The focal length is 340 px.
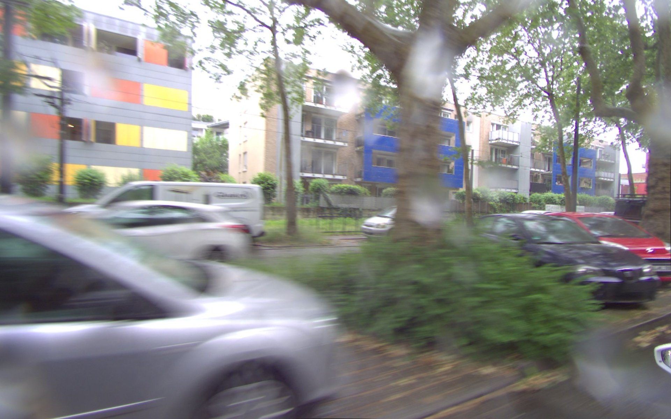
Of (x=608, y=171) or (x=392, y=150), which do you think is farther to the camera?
(x=608, y=171)

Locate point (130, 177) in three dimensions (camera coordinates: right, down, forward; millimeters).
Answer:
(-13814, -2194, 22906)

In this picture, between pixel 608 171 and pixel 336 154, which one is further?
pixel 608 171

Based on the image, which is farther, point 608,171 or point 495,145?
point 608,171

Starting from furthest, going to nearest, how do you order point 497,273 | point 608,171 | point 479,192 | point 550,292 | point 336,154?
point 608,171
point 479,192
point 336,154
point 497,273
point 550,292

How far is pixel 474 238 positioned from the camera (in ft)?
16.1

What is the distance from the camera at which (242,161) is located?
110 feet

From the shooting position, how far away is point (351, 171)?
3180 cm

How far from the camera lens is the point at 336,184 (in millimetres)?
29626

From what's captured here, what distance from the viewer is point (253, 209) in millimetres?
10770

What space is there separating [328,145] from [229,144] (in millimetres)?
14583

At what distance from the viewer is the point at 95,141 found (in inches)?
920

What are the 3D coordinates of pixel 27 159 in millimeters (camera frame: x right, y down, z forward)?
(-18291, -3001, 20253)

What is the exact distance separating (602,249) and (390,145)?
2673 cm

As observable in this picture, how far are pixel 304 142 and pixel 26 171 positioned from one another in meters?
17.0

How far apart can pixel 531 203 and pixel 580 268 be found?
3716 cm

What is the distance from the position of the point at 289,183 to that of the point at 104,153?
54.3 ft

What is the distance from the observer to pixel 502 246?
4.67 metres

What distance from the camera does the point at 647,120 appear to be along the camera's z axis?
962 centimetres

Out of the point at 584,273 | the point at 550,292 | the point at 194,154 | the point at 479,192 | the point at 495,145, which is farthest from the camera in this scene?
the point at 495,145

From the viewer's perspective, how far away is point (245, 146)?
3235 centimetres

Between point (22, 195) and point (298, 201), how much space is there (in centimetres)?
1553

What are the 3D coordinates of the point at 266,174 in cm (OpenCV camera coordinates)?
(-575, -290, 2777)
